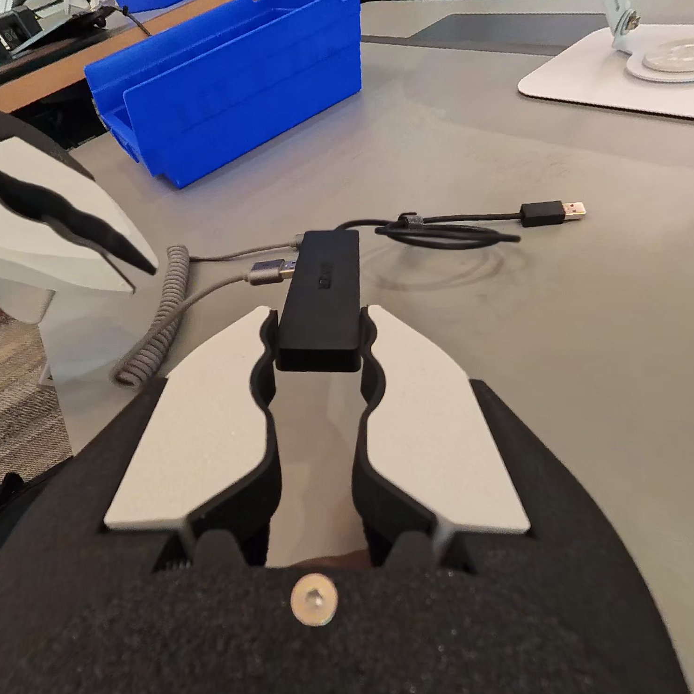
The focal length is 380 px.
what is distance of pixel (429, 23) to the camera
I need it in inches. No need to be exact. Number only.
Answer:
23
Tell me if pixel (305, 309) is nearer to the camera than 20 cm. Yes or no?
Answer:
yes
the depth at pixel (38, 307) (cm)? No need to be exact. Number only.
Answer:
17
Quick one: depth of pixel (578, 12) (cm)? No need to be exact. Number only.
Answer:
48
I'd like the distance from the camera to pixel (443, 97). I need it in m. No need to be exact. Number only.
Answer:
0.41
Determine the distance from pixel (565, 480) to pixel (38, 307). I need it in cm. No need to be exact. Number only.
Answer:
22
